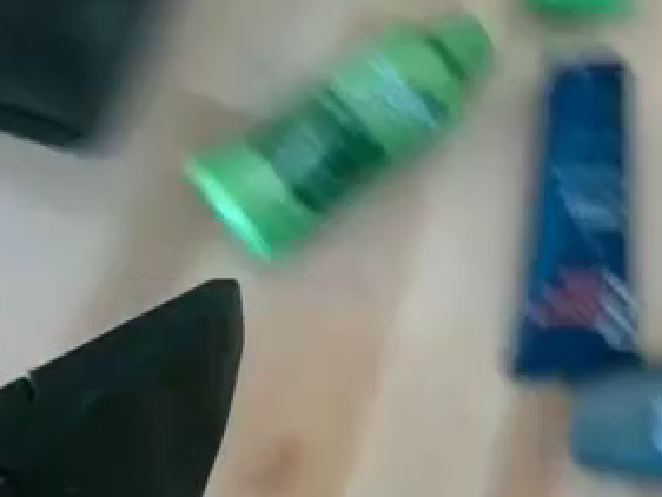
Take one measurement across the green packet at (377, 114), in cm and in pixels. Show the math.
Physical span ≈ 10.8 cm
Edge pixels: (220, 220), (488, 40)
Apparent span = sqrt((488 - 220)^2 + (220 - 40)^2) = 323 px
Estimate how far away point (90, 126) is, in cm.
23.9
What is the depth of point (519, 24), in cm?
31.5
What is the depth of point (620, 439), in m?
0.250
